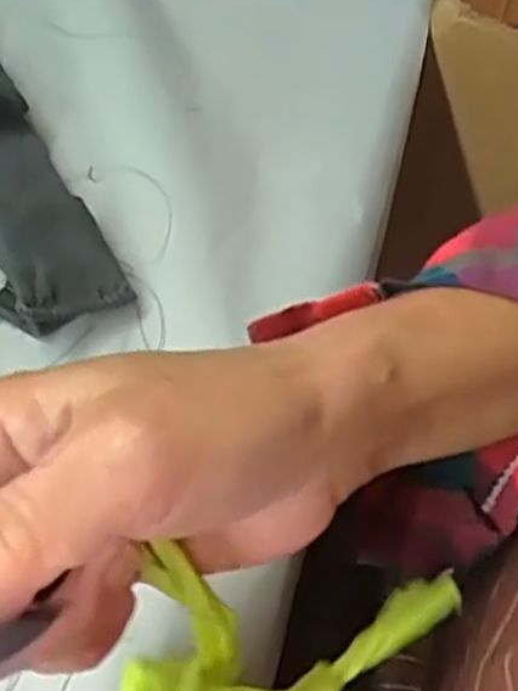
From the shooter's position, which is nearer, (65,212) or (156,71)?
(65,212)

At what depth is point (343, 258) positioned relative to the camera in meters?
0.36

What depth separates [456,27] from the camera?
0.42 metres

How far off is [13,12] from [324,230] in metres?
0.19

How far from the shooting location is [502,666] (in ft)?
0.90

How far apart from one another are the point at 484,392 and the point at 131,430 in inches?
4.55

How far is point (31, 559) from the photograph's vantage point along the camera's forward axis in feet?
0.53

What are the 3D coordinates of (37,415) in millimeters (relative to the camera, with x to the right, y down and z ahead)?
(-50, 16, 190)

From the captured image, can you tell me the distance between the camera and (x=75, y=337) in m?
0.34

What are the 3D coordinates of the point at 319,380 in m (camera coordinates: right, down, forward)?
(0.014, 0.008, 0.208)

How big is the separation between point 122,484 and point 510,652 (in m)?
0.17

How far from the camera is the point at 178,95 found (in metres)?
0.39

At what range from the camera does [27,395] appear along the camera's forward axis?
193 mm

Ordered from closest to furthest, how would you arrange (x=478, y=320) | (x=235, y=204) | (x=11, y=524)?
(x=11, y=524)
(x=478, y=320)
(x=235, y=204)

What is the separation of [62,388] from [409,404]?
0.303 feet

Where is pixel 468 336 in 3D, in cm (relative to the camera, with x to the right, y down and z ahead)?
(5.7, -0.3, 23.7)

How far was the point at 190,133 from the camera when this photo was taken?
37.9cm

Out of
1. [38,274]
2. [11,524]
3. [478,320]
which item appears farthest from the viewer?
[38,274]

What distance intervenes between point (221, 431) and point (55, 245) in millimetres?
171

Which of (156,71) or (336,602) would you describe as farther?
(156,71)

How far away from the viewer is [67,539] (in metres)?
0.17

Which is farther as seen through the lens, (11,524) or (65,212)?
(65,212)

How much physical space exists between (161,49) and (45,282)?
0.475 ft
